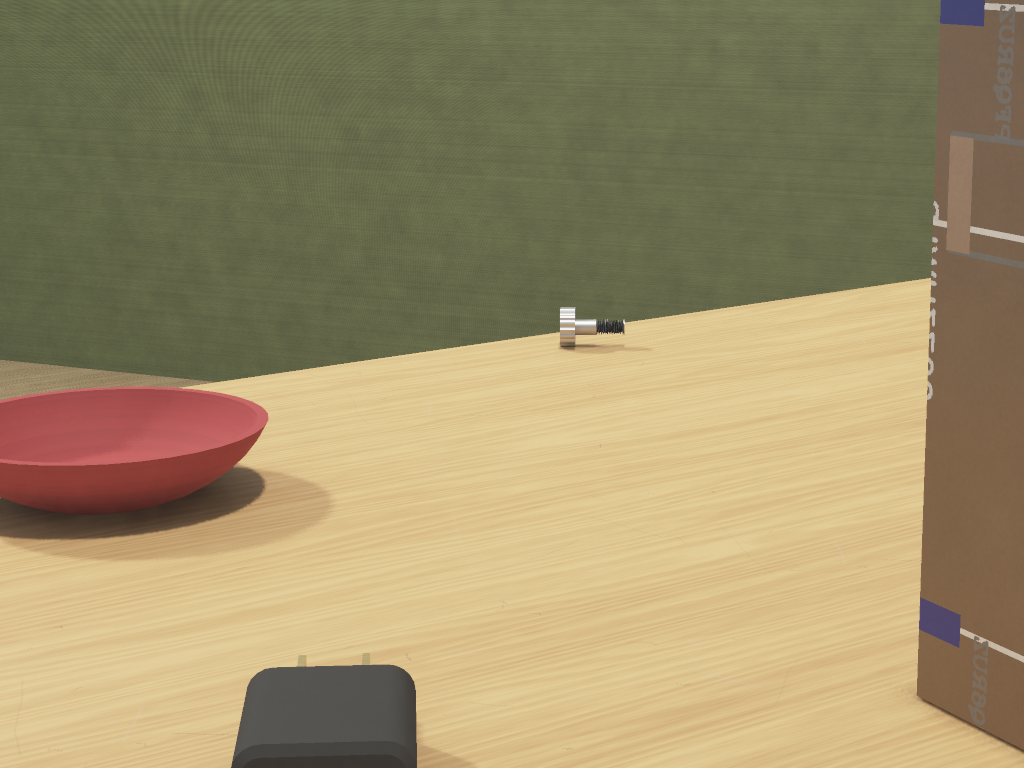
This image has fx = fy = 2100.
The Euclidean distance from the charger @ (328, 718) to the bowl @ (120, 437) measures 253 mm.
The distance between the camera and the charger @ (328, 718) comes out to 372 mm.
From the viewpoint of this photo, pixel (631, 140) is 4250 mm away.
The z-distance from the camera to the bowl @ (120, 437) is 608 mm.
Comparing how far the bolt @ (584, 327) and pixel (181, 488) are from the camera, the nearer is pixel (181, 488).
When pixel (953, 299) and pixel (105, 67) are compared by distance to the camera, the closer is pixel (953, 299).
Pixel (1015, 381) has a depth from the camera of 384 mm.
